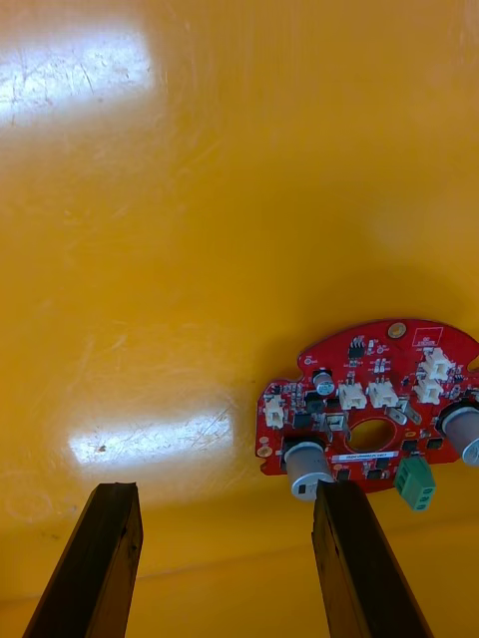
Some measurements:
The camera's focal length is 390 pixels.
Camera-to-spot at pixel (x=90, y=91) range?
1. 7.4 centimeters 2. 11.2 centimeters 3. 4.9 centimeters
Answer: 2
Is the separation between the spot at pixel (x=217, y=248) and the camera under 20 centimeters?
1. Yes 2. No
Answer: 1
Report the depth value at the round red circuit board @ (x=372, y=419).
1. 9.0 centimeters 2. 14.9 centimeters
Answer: 2
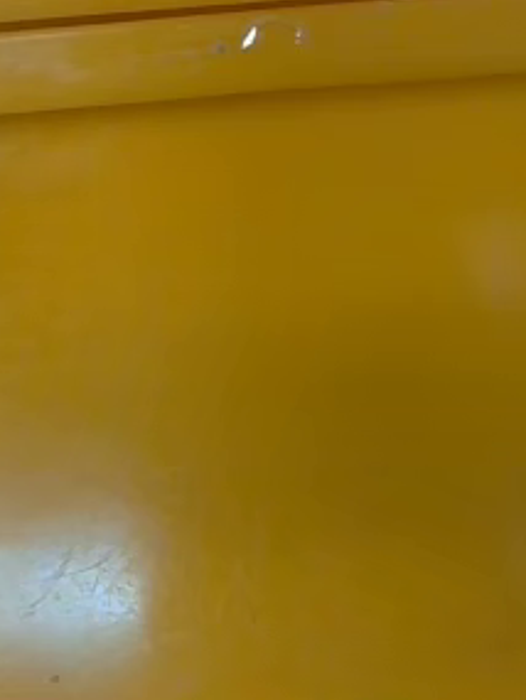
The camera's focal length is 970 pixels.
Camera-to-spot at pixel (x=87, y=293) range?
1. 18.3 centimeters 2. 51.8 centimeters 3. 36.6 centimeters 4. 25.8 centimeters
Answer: 4
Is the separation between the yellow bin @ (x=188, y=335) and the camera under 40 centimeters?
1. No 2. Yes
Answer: 2
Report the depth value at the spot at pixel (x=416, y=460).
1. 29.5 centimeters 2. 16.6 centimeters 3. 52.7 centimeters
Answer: 1
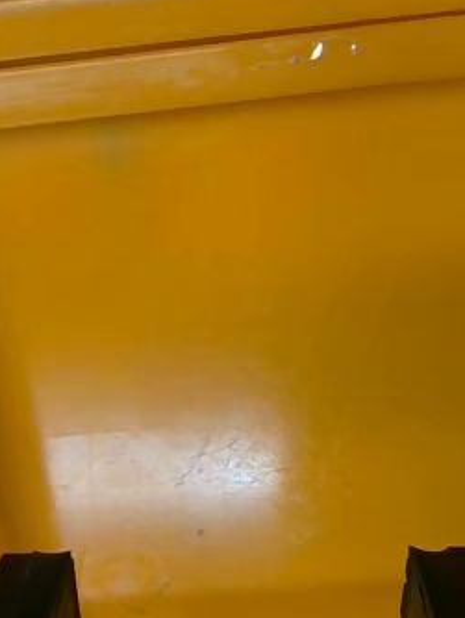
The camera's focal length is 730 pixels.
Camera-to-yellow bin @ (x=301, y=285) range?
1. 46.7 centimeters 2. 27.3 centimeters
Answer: 2
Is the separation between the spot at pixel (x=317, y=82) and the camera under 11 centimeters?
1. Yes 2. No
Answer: 2
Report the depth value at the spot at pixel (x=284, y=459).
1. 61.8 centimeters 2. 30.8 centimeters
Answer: 2
